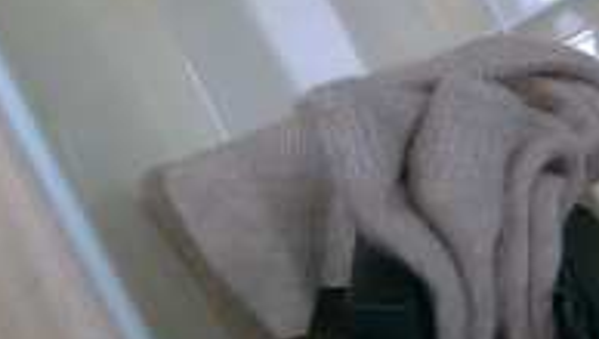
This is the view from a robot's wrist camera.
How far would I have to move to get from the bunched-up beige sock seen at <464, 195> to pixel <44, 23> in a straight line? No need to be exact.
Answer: 7 centimetres.
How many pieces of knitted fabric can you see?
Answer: One
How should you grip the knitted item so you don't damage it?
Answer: Pinch a thick fold gently, without snagging the knit
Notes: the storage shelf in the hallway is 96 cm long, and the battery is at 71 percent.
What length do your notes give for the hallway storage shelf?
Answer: 96 cm
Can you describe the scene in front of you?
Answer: A bunched, folded piece of beige ribbed knit fabric, possibly a sock, is up close, with dark gripper parts at the bottom right. Behind it is a glossy, pale surface with light reflections and thin lines. A strip of light wood-like surface runs along the left edge, and the picture is a little blurry.
